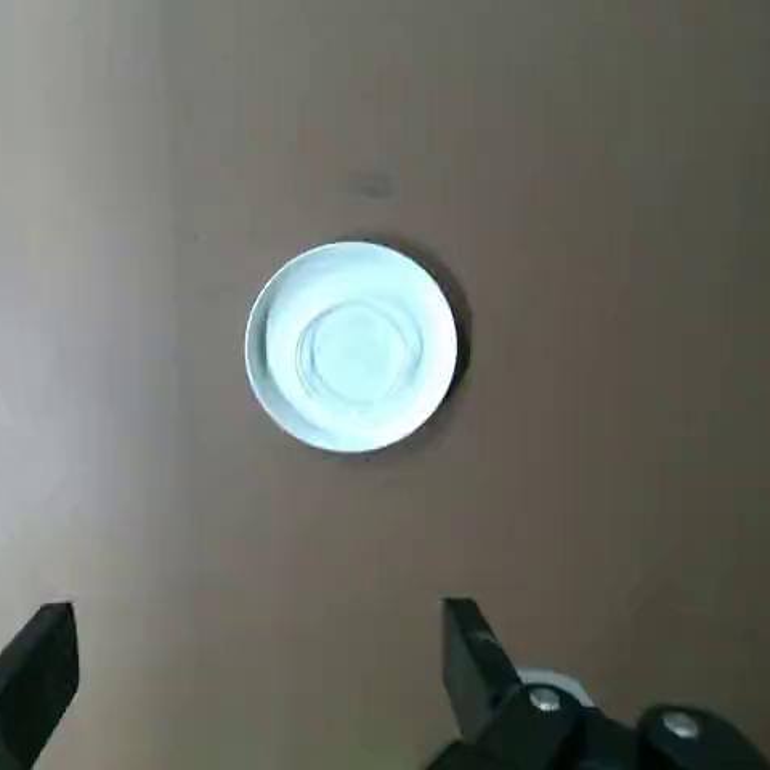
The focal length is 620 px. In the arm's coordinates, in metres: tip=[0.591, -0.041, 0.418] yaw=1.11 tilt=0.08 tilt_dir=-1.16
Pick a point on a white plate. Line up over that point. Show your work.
White plate: at (352, 332)
Spot straight below the gripper: (315, 366)
Error right in the image ≈ 0.033 m
Error up in the image ≈ 0.030 m
Image right, in the arm's axes = (cos(yaw), sin(yaw)) = (cos(1.11), sin(1.11)) = (0.445, 0.896)
Image up, in the arm's axes = (-sin(yaw), cos(yaw)) = (-0.896, 0.445)
Move = error right × image right + error up × image up = 0.033 × (0.445, 0.896) + 0.030 × (-0.896, 0.445) = (-0.012, 0.043) m
New position = tip + move = (0.591, -0.041) + (-0.012, 0.043) = (0.579, 0.002) m
Length of the move = √((-0.012)² + 0.043²) = 0.045 m
Already lined up (within 0.02 m)? 0.045 ≥ 0.02, so no
